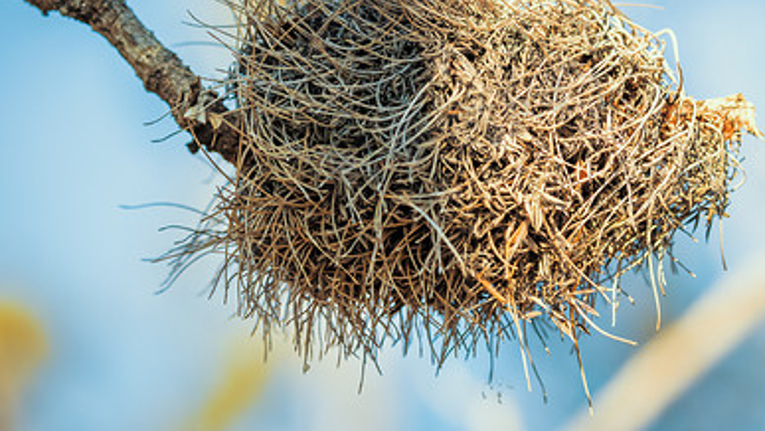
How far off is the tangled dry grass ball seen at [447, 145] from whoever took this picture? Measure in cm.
22.5

